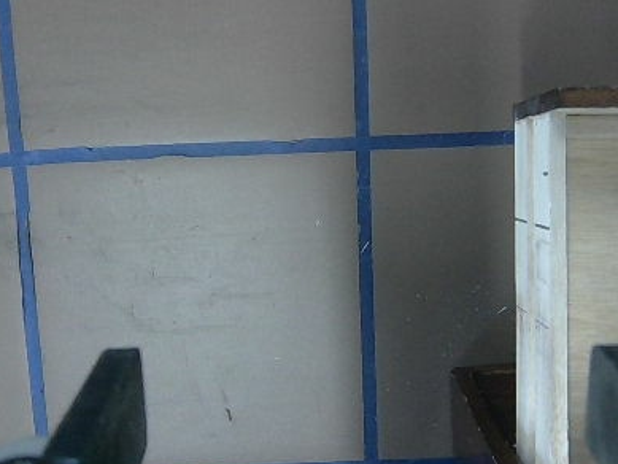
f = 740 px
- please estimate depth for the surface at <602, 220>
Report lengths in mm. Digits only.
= 405
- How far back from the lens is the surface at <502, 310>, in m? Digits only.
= 0.53
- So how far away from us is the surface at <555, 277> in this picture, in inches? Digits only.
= 14
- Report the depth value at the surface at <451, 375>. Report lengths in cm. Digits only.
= 54
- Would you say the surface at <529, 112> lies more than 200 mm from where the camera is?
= yes
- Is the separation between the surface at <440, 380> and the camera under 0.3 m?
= no
